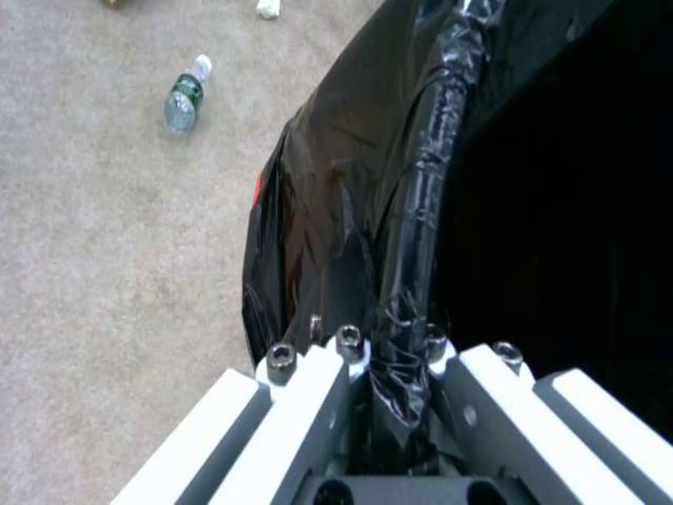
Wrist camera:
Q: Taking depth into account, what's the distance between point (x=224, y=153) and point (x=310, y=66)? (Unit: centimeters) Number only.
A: 34.5
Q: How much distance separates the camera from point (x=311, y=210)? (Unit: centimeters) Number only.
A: 13.9
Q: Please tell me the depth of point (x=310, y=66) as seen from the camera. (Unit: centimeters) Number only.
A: 91.5
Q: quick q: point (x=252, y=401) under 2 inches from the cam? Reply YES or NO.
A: NO
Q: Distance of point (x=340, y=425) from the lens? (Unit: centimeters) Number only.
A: 8.4
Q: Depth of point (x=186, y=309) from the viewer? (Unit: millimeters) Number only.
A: 542
